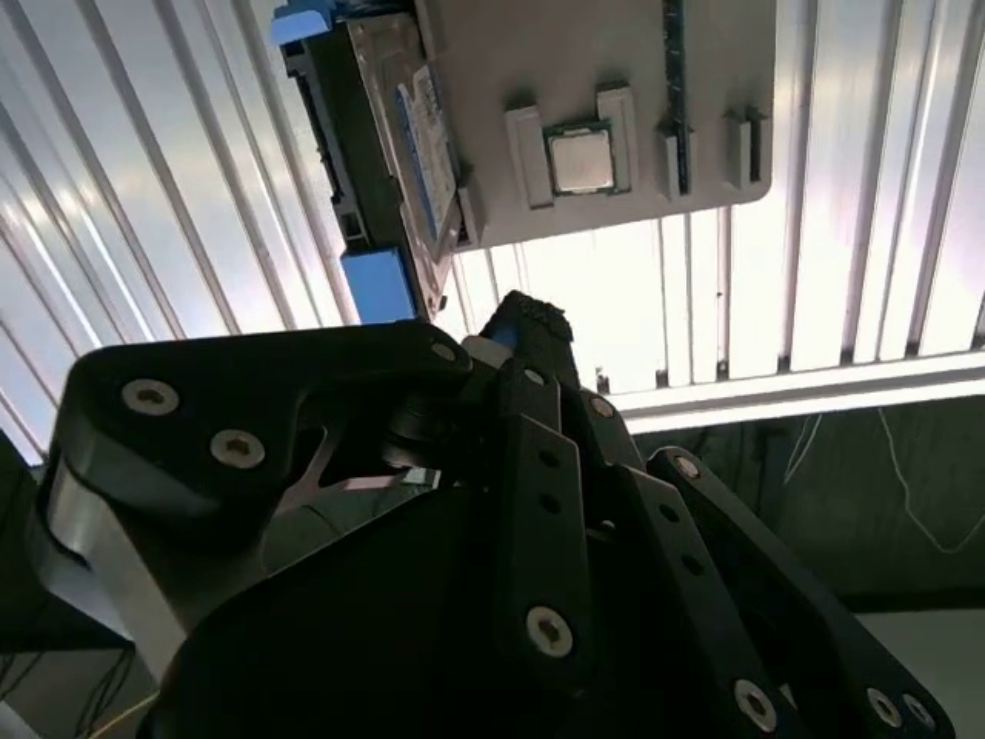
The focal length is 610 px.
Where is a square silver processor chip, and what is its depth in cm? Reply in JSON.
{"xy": [579, 150], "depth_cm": 32.2}
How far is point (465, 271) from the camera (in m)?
0.379
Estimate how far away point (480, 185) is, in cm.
34.2
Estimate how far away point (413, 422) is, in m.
0.111
